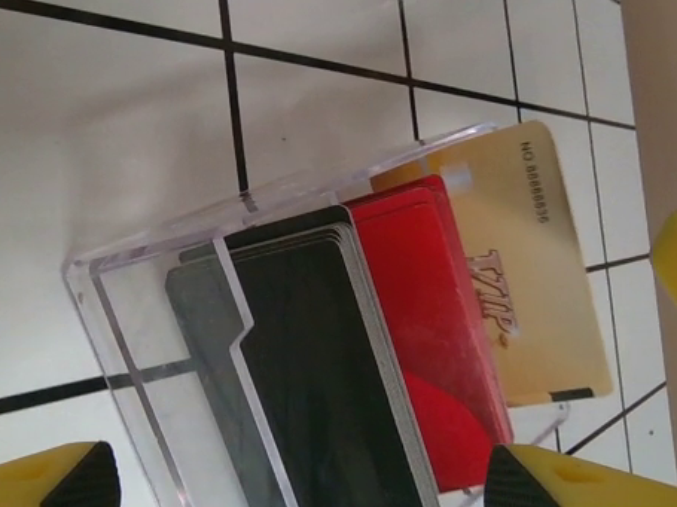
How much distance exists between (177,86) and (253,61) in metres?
0.034

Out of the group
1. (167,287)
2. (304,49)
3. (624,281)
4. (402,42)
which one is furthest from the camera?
(624,281)

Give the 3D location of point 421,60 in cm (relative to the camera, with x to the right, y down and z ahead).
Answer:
(3.8, -8.9, 27.4)

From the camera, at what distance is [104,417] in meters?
0.152

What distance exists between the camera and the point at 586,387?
0.194m

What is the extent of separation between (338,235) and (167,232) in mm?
57

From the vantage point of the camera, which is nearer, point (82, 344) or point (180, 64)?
point (82, 344)

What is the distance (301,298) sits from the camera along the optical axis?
0.470 ft

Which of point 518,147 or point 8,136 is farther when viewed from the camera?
point 518,147

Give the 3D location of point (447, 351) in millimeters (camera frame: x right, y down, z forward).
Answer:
(30, 27, 165)

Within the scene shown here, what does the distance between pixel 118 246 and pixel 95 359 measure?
0.031 meters

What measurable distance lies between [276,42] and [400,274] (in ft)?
0.332

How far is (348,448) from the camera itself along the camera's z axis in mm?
148

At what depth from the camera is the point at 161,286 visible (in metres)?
0.167

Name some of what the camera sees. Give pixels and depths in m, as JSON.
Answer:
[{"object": "black card", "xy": [311, 387], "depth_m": 0.145}, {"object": "small rack", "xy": [140, 342], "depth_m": 0.161}, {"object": "tan card", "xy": [542, 268], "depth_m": 0.186}, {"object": "red card", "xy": [438, 312], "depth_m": 0.163}]

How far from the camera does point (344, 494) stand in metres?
0.150

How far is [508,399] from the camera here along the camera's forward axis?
0.645 ft

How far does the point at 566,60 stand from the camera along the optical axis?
15.56 inches
